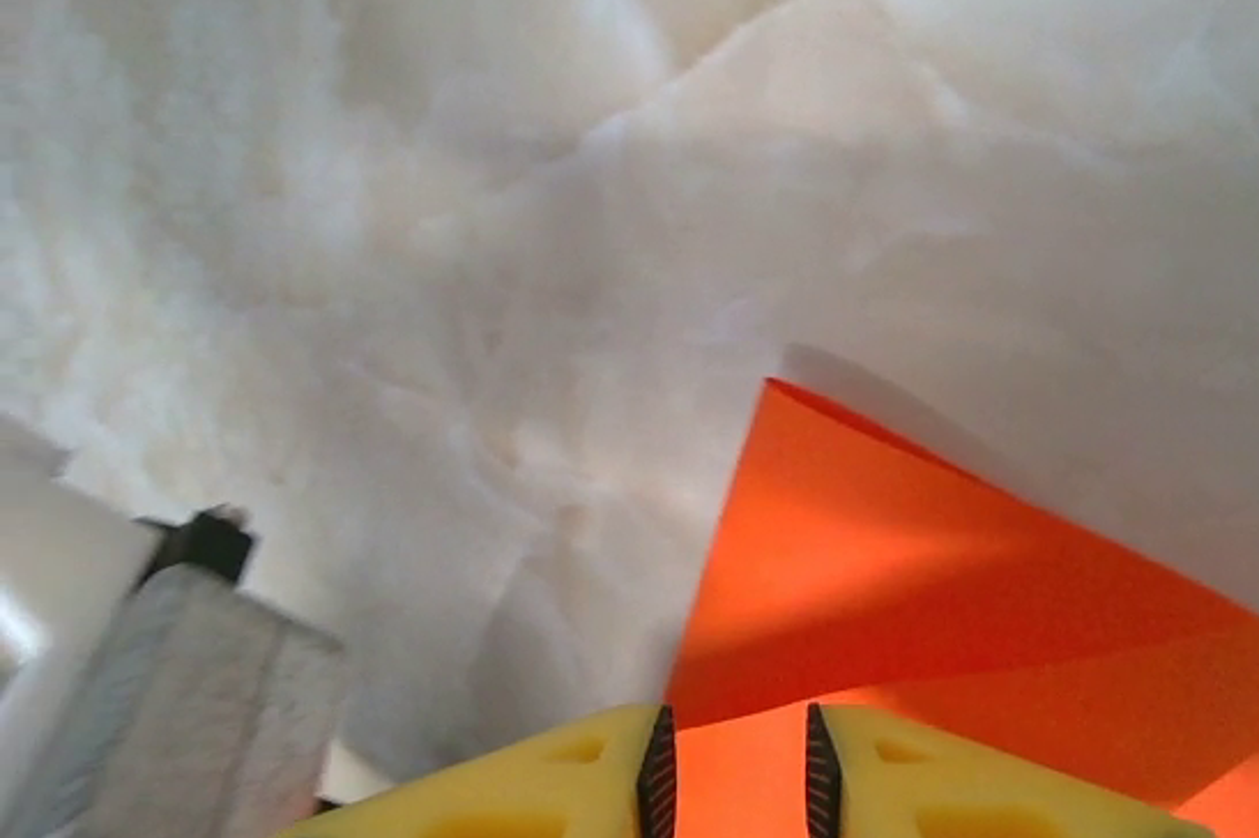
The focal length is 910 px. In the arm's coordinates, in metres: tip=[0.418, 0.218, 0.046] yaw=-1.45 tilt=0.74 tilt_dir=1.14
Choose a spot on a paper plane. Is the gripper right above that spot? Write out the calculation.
Paper plane: pixel (921, 581)
Where the gripper would land: (898, 654)
Error right in the picture ≈ 0.003 m
Error up in the picture ≈ 0.011 m
Picture right, in the arm's axes = (cos(yaw), sin(yaw)) = (cos(-1.45), sin(-1.45)) = (0.121, -0.993)
Picture up, in the arm's axes = (-sin(yaw), cos(yaw)) = (0.993, 0.121)
Move = error right × picture right + error up × picture up = 0.003 × (0.121, -0.993) + 0.011 × (0.993, 0.121) = (0.011, -0.002) m
Goal = tip + move = (0.418, 0.218) + (0.011, -0.002) = (0.429, 0.216) m
Distance to move = √(0.011² + (-0.002)²) = 0.011 m
Lined up (within 0.02 m)? 0.011 < 0.02, so yes
